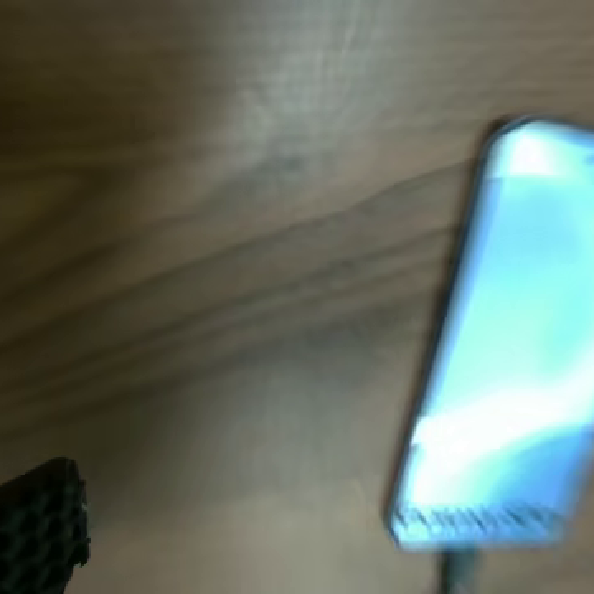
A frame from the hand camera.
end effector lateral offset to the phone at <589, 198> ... right 0.07 meters
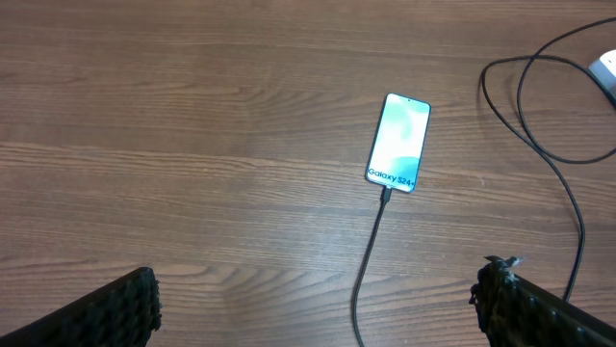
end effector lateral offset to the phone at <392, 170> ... right 0.13 meters
